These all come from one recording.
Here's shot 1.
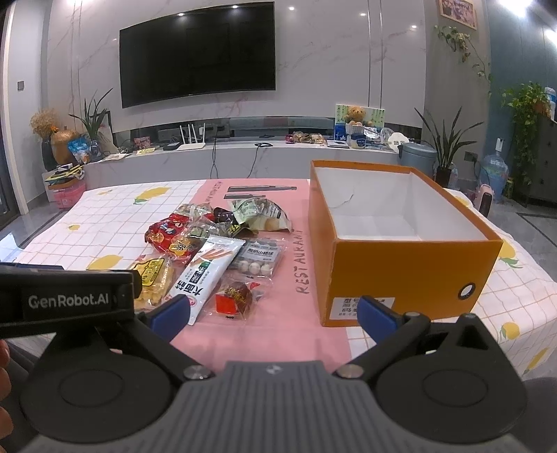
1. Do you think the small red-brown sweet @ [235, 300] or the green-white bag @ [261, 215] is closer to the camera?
small red-brown sweet
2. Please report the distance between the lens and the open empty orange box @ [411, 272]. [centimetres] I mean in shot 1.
23.1
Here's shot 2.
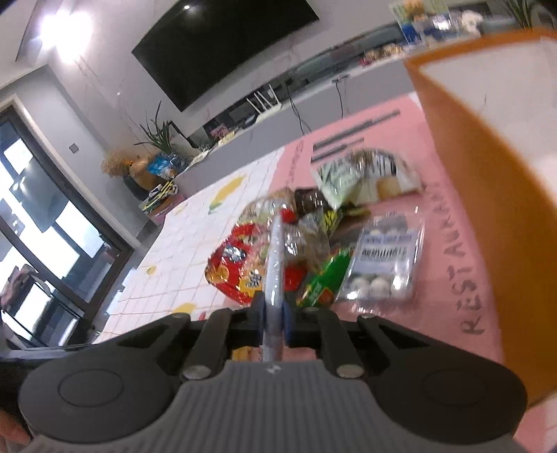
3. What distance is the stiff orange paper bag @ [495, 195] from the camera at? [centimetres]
9.1
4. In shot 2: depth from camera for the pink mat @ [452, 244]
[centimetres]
17.1
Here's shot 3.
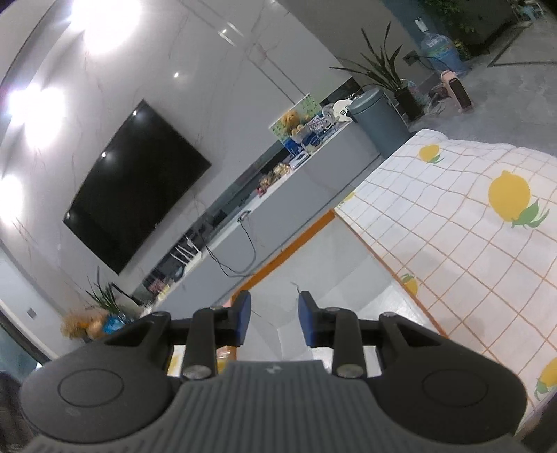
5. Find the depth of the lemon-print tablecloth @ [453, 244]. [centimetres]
29.0
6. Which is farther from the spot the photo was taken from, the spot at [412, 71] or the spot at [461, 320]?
spot at [412, 71]
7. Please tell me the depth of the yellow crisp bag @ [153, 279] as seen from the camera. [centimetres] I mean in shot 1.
29.7
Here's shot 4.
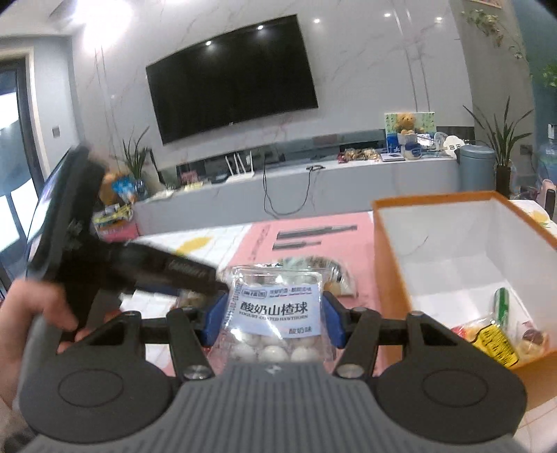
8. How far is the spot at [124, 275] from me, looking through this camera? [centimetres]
15.1
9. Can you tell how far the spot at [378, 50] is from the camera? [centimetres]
129.9
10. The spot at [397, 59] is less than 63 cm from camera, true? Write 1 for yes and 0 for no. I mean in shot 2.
0
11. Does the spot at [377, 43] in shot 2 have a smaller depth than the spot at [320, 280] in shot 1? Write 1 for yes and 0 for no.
0
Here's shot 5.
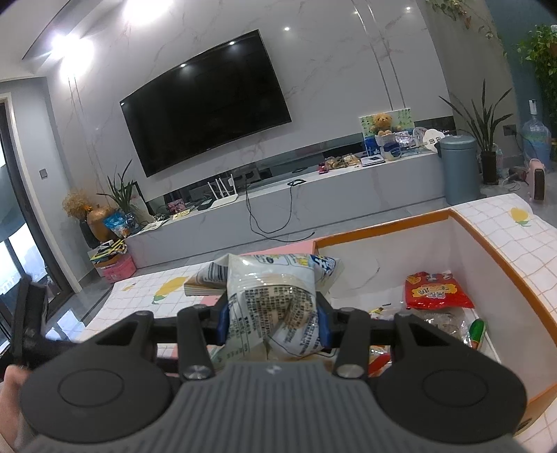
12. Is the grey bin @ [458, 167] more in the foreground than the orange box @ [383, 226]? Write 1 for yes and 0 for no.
0
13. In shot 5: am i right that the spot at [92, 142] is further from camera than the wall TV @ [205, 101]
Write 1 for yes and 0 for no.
1
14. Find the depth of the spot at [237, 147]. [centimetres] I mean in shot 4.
180.0
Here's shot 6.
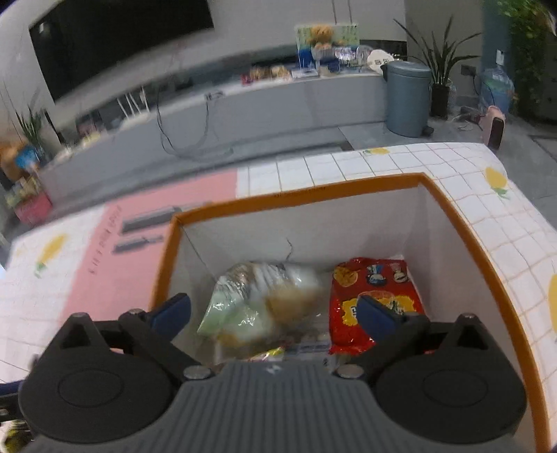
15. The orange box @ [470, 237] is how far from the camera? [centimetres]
13.5
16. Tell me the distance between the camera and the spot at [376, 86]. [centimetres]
116.6
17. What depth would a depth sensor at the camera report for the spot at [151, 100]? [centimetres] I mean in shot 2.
174.1
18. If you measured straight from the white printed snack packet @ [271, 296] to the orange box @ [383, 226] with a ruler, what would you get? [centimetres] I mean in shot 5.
26.7
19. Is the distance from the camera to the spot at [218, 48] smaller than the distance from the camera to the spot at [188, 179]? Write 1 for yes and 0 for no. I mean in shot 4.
1
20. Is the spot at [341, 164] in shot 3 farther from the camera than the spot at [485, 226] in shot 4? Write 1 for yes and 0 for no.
1
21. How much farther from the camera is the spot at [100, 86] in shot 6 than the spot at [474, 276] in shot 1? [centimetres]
96.4
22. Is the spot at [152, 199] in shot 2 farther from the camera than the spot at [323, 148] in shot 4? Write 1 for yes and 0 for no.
1
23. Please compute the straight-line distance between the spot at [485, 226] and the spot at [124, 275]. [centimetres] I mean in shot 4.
46.0
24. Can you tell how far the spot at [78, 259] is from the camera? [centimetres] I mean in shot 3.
181.6
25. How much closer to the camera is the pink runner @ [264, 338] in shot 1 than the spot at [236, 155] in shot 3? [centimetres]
143.9
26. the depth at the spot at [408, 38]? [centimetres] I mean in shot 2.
107.0
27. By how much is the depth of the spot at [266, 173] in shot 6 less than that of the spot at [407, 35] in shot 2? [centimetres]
65.4
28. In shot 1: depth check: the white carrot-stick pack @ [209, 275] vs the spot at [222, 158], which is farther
spot at [222, 158]
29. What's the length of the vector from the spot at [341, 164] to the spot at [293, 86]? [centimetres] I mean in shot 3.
64.5
